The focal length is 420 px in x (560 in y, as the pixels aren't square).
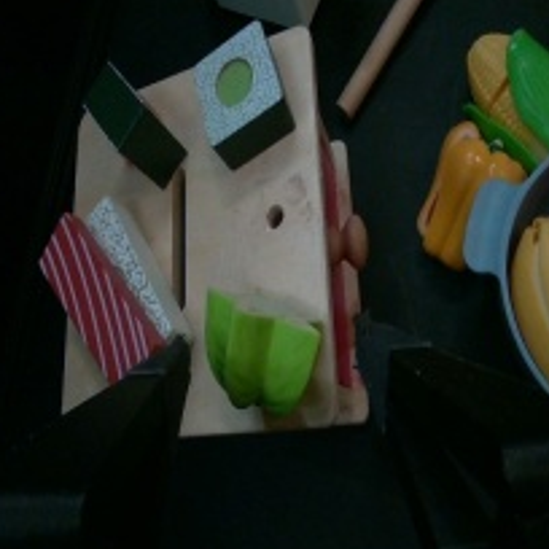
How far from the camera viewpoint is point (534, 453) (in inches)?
2.88

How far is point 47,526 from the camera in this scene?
67mm

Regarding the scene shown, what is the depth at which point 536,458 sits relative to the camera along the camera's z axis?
0.073 m

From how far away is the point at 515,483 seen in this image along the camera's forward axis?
0.236ft

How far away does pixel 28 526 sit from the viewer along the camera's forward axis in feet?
0.221
